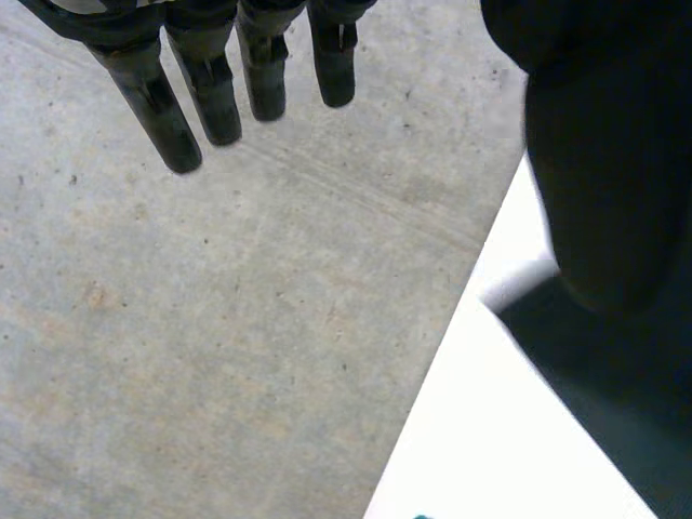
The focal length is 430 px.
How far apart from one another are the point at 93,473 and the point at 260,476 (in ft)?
0.650

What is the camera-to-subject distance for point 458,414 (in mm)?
403

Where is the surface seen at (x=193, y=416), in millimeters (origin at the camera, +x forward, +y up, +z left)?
(514, -187, 188)

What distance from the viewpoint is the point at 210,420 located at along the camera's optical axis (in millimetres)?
516

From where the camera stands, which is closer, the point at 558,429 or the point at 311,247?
the point at 558,429

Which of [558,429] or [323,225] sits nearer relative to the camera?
[558,429]

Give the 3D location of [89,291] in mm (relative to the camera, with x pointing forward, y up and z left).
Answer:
(503, -34, 308)

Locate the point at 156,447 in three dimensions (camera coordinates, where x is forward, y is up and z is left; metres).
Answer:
(0.511, -0.223, 0.231)

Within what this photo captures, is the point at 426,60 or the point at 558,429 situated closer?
the point at 558,429

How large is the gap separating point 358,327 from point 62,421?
371 millimetres

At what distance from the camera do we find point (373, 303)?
0.531 meters

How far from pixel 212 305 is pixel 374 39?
0.386 m

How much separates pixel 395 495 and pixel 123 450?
327 millimetres

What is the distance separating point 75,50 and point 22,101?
8.6cm

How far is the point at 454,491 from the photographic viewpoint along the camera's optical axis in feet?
1.145

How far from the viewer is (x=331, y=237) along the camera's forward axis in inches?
20.71

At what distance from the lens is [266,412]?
521mm

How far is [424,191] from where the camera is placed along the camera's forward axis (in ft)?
1.755

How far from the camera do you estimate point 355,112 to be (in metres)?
0.527

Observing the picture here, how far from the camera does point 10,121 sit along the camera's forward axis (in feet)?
1.619

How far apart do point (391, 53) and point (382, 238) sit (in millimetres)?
233
